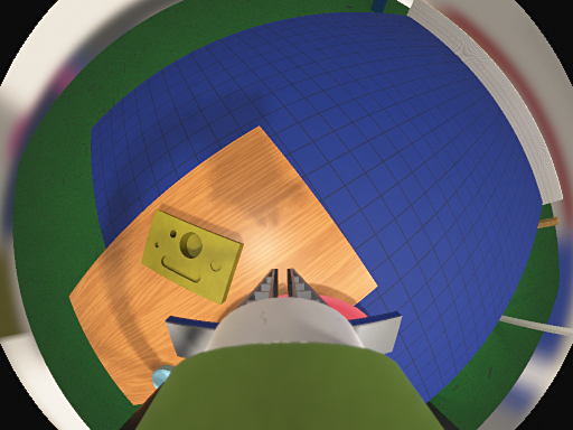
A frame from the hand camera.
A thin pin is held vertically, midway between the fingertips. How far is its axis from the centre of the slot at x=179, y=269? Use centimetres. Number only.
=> 13.7
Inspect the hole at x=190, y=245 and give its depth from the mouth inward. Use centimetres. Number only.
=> 2.1
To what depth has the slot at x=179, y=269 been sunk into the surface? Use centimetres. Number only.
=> 0.6
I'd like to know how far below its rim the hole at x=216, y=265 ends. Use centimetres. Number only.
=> 0.4
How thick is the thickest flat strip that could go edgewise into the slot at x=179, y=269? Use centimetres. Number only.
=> 1.6
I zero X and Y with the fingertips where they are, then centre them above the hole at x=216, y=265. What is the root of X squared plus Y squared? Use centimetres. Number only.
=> 8.3
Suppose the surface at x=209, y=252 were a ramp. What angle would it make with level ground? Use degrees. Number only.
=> 0
